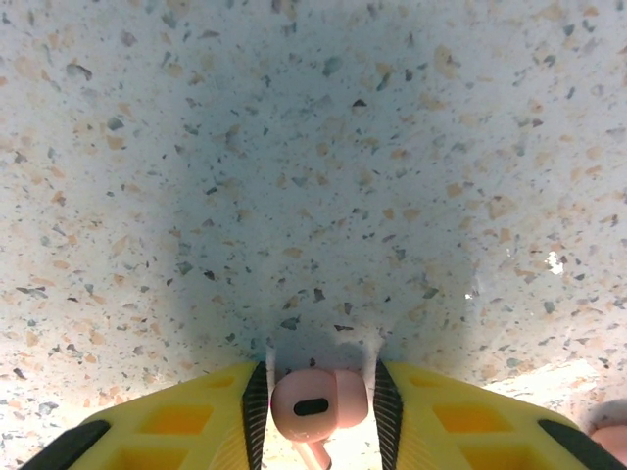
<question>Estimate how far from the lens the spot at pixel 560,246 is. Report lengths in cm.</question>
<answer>Approx. 8 centimeters.</answer>
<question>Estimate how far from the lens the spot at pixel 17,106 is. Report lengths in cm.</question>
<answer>Approx. 7 centimeters.</answer>
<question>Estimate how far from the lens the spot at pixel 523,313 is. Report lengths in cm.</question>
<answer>Approx. 8 centimeters.</answer>
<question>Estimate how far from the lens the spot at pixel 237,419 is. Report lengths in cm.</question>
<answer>Approx. 7 centimeters.</answer>
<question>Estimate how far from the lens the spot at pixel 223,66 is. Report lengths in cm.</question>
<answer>Approx. 7 centimeters.</answer>
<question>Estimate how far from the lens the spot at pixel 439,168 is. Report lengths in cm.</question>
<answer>Approx. 7 centimeters.</answer>
